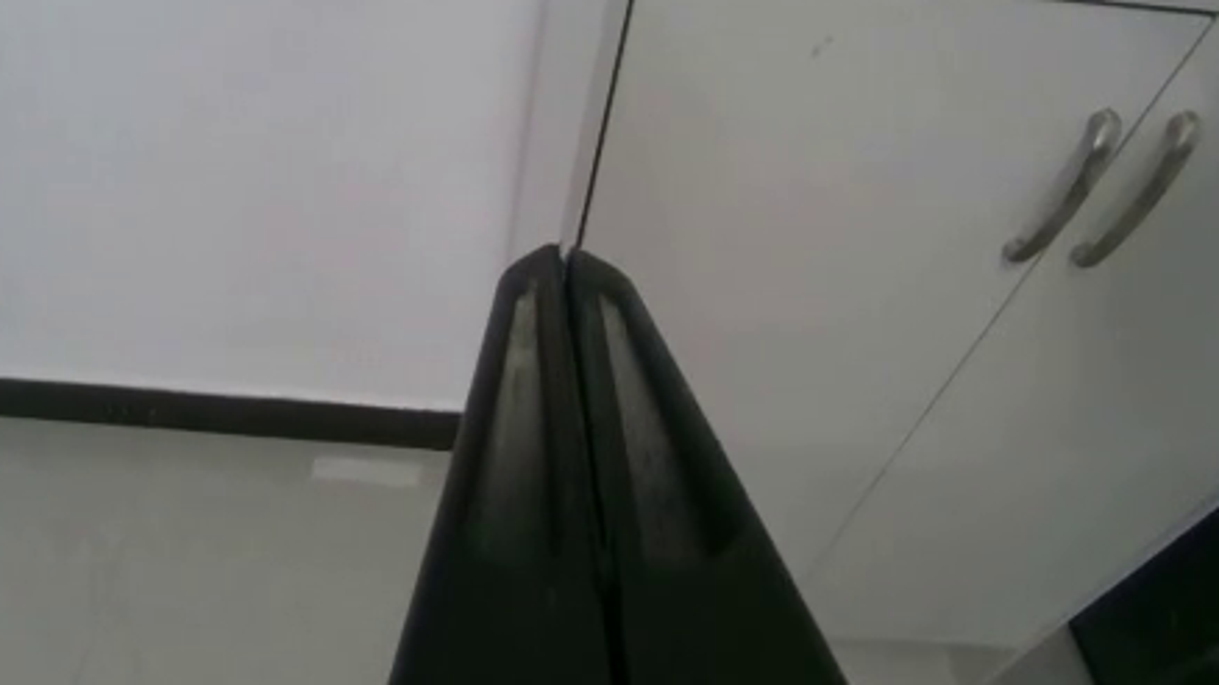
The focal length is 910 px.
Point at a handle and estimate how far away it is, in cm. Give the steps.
Position in the image: (1100, 140)
Edge pixels: (1017, 264), (1116, 116)
Apparent size = √((1116 − 1017)² + (264 − 116)²) = 178 px
Real size ≈ 7.1 cm
Distance from the camera = focal length × real size ÷ apparent size = 910 × 7.1 ÷ 178 = 36.3 cm
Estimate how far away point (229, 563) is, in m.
0.815
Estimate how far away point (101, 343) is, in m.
0.806
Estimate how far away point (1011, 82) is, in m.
0.331
